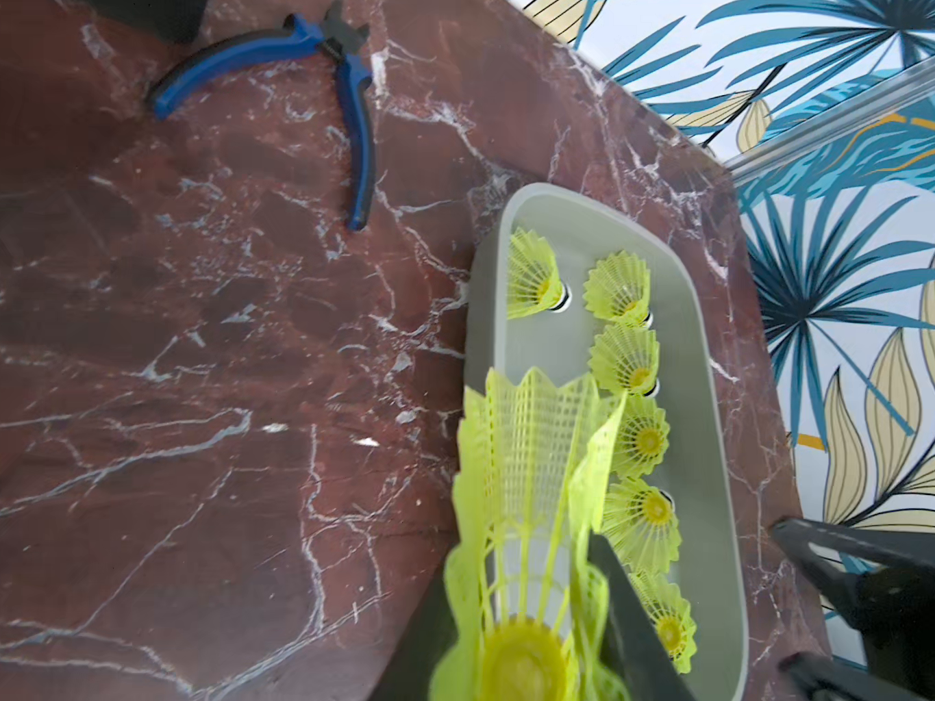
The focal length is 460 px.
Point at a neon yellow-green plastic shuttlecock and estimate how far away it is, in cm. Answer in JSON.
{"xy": [620, 275], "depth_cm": 42.9}
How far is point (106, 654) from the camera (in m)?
0.178
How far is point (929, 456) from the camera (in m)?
0.598
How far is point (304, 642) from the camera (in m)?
0.222
